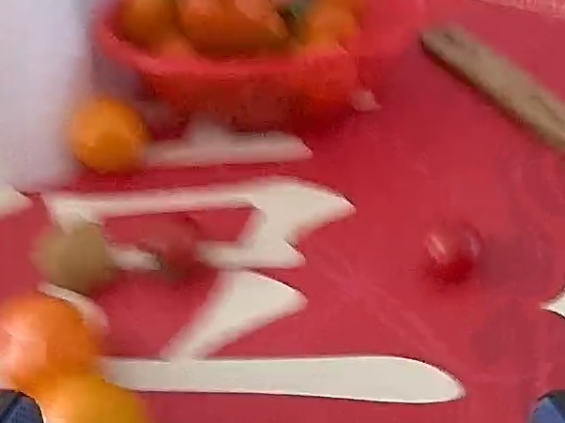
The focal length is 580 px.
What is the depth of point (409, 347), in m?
0.184
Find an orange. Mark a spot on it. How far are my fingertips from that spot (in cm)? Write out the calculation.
Where the fingertips would meet: at (282, 382), depth ≈ 13.1 cm
Orange: at (107, 135), depth ≈ 24.1 cm
Forward = object depth − fingertip depth = 24.1 − 13.1 = 11.0 cm
Right of the fingertips ≈ -7.6 cm
Down from the fingertips ≈ -7.7 cm
Total distance = √(forward² + right² + down²) = √(11.0² + (-7.6)² + (-7.7)²) = 15.4 cm
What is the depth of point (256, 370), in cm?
18.2
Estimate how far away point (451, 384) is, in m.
0.173
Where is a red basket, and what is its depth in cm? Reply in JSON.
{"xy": [252, 92], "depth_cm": 24.1}
